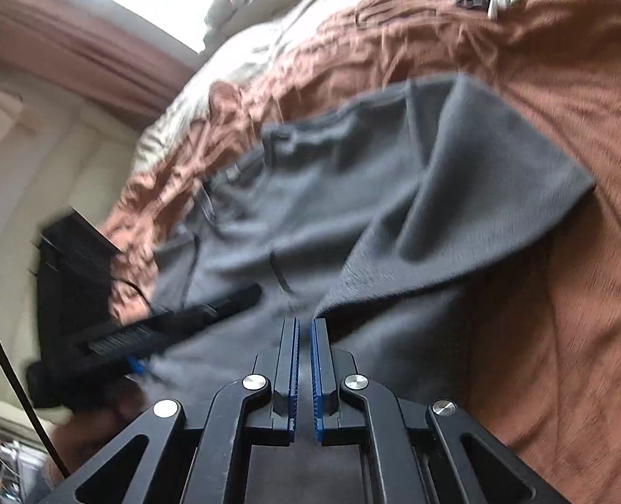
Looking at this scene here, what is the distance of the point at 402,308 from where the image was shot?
5.74 inches

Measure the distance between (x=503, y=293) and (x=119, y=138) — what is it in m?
1.754

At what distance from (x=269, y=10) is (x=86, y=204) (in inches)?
48.10

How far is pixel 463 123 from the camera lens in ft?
0.496

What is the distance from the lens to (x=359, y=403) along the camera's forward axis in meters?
0.077

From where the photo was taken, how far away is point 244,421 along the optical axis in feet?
0.226

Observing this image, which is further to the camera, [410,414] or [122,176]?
[122,176]

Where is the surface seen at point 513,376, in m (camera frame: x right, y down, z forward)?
(0.105, 0.064, 0.116)

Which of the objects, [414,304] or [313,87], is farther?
[313,87]

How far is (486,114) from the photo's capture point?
149 mm

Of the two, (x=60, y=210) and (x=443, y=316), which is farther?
(x=60, y=210)

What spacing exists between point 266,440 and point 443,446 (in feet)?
0.158

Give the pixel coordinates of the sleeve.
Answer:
(470, 219)

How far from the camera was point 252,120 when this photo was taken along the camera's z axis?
0.393 metres

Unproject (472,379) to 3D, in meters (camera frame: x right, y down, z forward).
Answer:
(0.090, 0.070, 0.134)

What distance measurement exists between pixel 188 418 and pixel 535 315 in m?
0.164

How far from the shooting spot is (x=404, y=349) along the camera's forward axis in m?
0.138

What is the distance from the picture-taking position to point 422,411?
0.243 feet
